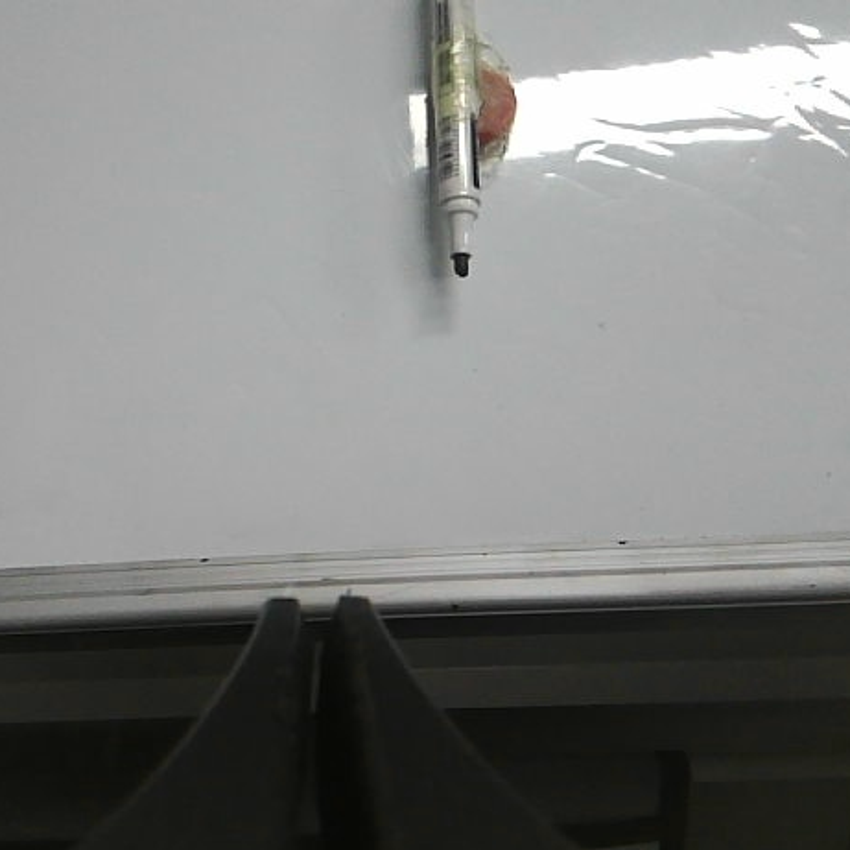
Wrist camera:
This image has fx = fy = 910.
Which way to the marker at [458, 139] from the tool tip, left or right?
Right.
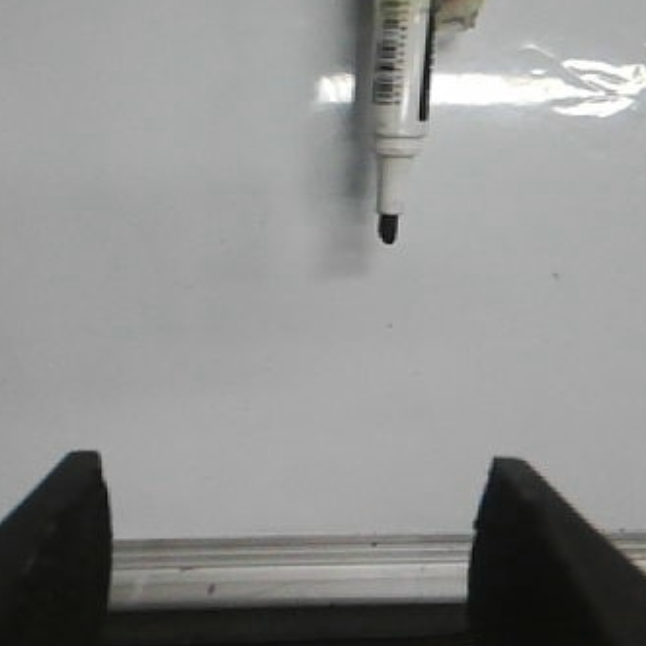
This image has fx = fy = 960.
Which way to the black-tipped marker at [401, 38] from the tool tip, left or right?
Right.
